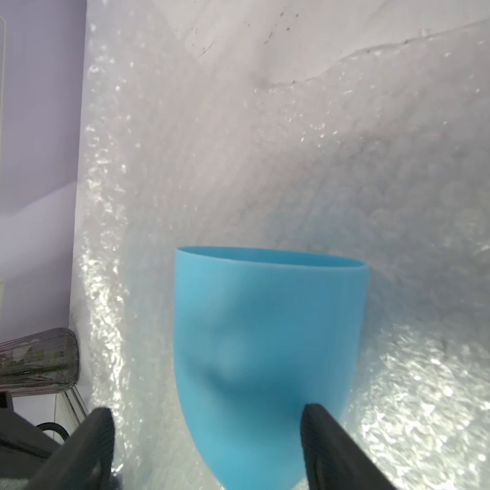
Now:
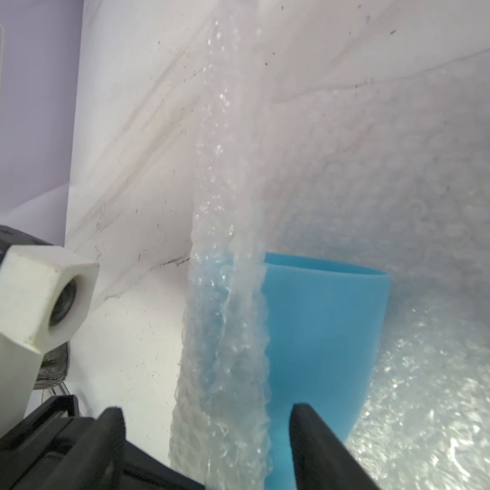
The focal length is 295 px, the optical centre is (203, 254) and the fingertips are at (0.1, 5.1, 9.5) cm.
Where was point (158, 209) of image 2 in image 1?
[162, 204]
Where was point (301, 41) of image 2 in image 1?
out of view
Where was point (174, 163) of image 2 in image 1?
[180, 154]
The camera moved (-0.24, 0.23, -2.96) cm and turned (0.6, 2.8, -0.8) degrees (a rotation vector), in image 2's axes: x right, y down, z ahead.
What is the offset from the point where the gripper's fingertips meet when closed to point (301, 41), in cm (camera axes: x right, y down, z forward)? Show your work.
Same point in image 1: out of view, so can't triangulate
Depth by eye ≈ 19.3 cm
Right of the camera ≈ 6.4 cm
Down from the camera ≈ -13.1 cm
Offset = (right, down, depth) − fingertips = (6.4, -13.1, 19.3) − (0.1, 5.1, 9.5) = (6.3, -18.2, 9.8) cm
Between the fingers? no
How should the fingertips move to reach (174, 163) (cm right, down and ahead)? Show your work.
Same point in image 1: (180, 154)
Lens distortion: small
Without the rotation = (180, 154) rotated by (-0.6, -2.8, 0.8) degrees = (167, 157)
Parallax in x = 167 − 174 = -7 px, too small to triangulate
Depth by eye ≈ 29.8 cm
Right of the camera ≈ -3.0 cm
Down from the camera ≈ -8.6 cm
Offset = (right, down, depth) − fingertips = (-3.0, -8.6, 29.8) − (0.1, 5.1, 9.5) = (-3.1, -13.7, 20.3) cm
Between the fingers? no
